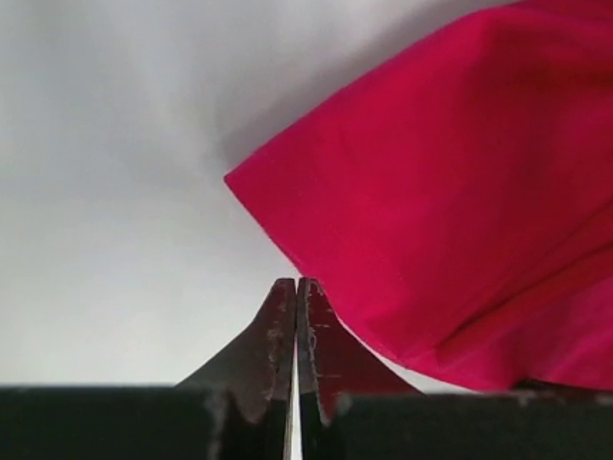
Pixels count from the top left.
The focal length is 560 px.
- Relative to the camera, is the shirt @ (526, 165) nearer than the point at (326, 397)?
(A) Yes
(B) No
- (B)
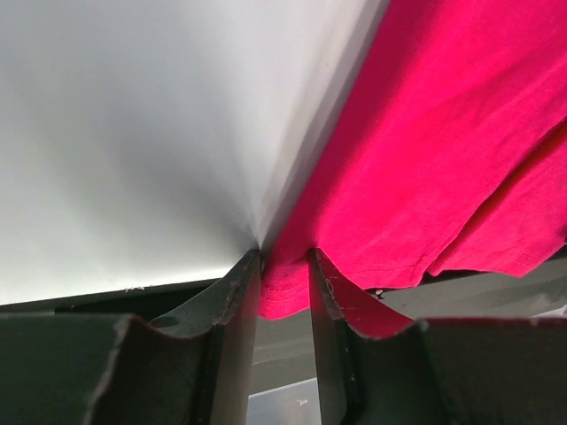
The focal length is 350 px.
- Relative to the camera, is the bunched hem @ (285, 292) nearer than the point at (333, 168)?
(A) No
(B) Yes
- (A)
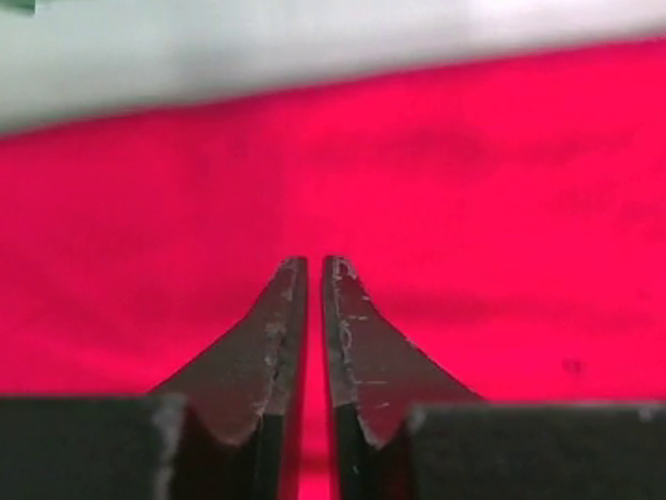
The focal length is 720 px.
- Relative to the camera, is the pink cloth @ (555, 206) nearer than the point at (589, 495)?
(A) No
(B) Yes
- (A)
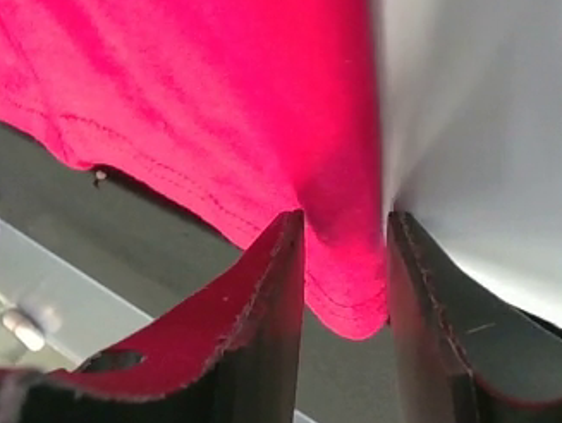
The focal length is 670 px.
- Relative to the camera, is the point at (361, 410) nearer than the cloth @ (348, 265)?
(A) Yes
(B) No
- (B)
